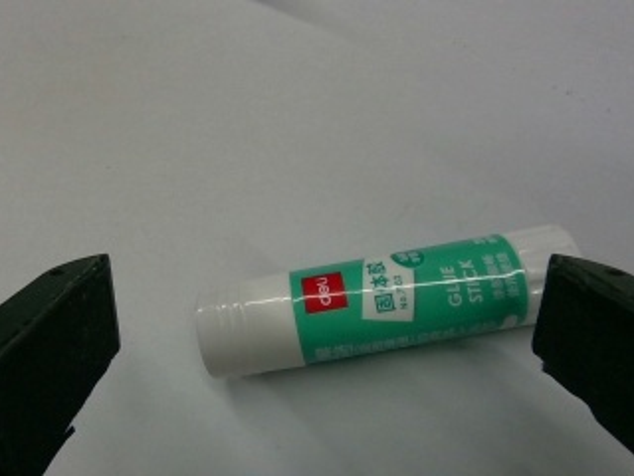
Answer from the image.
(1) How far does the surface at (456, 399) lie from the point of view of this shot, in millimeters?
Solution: 117 mm.
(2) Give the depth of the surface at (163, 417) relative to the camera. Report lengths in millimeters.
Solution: 121 mm.
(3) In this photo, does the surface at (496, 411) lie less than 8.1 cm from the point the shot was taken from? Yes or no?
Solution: No.
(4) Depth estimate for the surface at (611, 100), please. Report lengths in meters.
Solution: 0.167 m.
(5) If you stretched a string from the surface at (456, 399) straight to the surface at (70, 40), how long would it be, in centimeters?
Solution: 26.0 cm.
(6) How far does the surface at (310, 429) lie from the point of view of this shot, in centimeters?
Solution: 11.6 cm.
